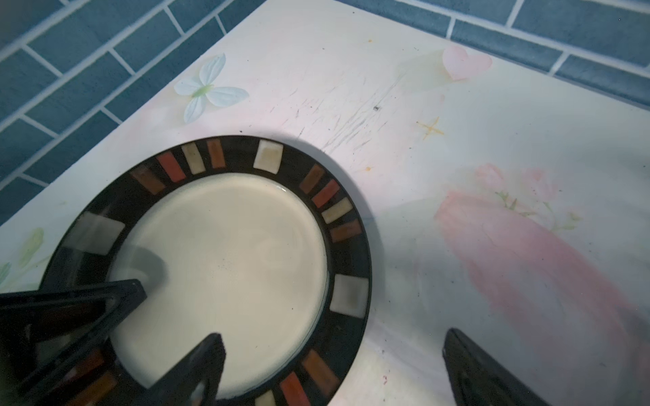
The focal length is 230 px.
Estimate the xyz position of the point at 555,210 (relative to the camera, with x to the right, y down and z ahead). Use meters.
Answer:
(0.184, -0.002, 0.187)

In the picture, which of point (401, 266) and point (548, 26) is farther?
point (548, 26)

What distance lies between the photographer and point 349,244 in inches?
7.14

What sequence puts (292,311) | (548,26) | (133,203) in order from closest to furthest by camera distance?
(292,311) → (133,203) → (548,26)

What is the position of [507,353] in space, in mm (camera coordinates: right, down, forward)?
(122, 91, 157)

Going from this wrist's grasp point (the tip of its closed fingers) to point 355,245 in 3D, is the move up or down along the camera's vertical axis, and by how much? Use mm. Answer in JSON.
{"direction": "up", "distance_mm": 27}

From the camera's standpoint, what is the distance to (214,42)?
1.280 feet

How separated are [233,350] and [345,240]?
0.115 m

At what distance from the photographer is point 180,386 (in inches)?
2.49

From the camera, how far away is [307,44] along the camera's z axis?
31.2 centimetres

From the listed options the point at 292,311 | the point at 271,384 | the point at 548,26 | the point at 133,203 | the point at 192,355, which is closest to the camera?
the point at 192,355

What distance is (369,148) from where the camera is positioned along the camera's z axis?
235mm

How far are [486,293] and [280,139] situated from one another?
0.768 ft

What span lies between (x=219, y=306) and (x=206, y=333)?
1.9 centimetres

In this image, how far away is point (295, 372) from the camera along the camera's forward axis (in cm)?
15.4

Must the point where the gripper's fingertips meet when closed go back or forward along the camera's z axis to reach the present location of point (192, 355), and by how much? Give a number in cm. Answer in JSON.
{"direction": "back", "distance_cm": 2.0}

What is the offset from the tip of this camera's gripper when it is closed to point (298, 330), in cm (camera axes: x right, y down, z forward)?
(-2.3, 3.3, 7.8)

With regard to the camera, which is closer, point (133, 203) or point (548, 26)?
point (133, 203)

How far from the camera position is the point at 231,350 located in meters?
0.172

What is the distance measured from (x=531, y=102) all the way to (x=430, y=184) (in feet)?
0.439

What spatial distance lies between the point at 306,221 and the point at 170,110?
0.254 m

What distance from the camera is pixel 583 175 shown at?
7.65 inches

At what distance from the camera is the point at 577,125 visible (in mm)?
212

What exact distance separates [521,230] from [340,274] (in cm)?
15.1

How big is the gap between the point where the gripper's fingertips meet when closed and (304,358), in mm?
78

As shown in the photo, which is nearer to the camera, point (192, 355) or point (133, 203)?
point (192, 355)

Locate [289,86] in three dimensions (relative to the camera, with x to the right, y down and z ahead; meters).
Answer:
(-0.051, -0.149, 0.288)
